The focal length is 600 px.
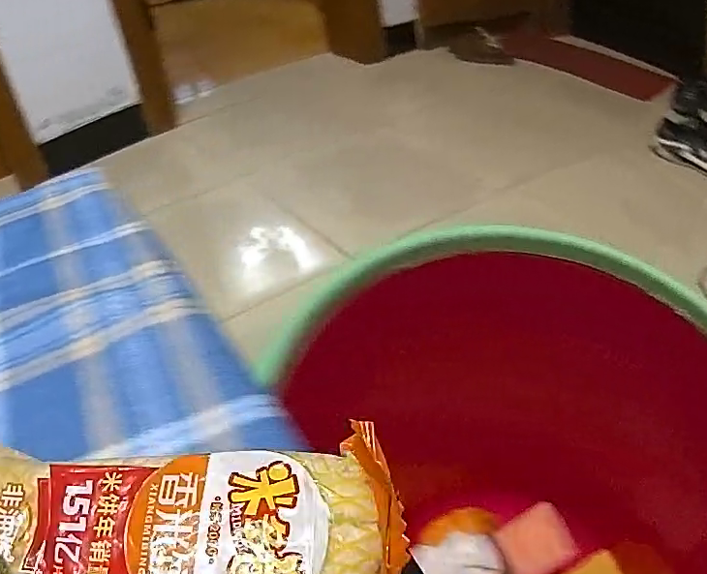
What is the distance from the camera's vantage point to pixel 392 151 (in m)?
1.601

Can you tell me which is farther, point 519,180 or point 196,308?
point 519,180

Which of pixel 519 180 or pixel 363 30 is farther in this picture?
pixel 363 30

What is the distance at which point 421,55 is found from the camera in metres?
2.275

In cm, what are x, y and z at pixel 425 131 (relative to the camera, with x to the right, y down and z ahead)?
(22.3, -44.9, 169.3)

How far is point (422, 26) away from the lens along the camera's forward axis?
2266mm

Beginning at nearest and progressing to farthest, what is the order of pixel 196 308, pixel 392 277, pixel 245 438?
pixel 245 438 < pixel 196 308 < pixel 392 277

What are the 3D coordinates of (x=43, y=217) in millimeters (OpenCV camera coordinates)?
(-185, -48, 329)

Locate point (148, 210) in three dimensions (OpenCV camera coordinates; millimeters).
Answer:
(-510, -205, 1461)

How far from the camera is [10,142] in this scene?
1.570 m

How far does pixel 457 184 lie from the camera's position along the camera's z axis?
1446 mm

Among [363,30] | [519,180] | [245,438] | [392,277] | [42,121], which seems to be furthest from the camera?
[363,30]

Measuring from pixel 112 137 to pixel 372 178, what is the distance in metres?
0.856

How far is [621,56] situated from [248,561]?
9.153 ft

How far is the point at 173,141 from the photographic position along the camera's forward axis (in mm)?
1784

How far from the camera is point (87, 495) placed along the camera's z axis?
97 millimetres

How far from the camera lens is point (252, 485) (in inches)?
3.88

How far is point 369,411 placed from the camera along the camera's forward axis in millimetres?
327

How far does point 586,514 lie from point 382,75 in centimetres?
195.3

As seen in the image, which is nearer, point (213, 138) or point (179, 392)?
point (179, 392)

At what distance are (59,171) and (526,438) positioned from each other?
1724 mm

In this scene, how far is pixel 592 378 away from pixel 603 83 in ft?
6.777

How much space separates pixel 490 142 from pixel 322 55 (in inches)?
39.70
